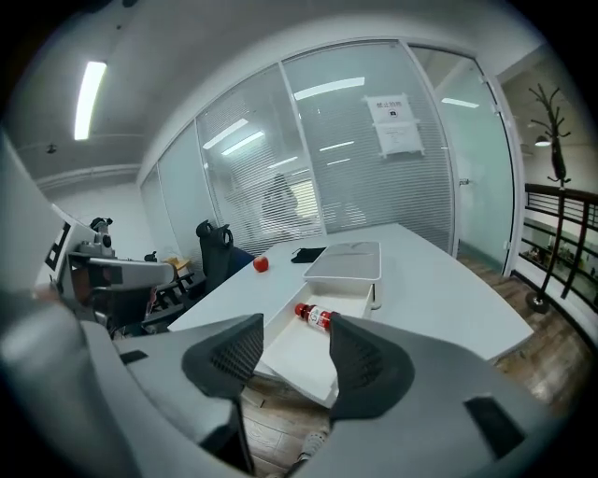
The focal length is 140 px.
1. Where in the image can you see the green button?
Not in view.
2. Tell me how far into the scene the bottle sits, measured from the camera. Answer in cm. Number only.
26.0
